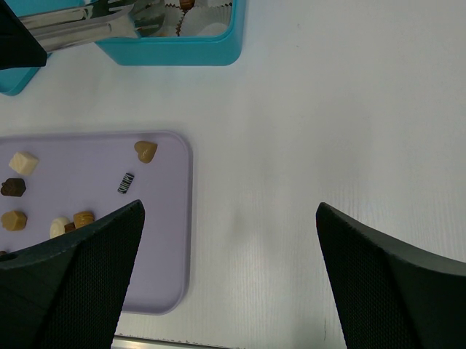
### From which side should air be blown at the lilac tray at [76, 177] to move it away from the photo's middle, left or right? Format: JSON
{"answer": "right"}

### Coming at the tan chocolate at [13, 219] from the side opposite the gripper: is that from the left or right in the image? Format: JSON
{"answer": "left"}

